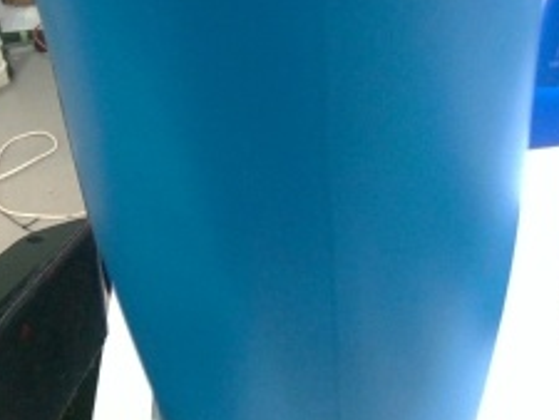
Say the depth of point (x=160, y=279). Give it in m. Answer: Point (x=160, y=279) sits about 0.069 m away.
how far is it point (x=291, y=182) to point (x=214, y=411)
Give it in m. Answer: I get 0.040 m.
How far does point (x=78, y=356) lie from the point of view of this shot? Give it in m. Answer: 0.084 m, roughly.
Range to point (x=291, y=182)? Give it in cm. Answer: The camera is 5.6 cm from point (x=291, y=182).
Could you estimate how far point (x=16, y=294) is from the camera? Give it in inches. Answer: 2.8 in.
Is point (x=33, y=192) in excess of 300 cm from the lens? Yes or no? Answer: no
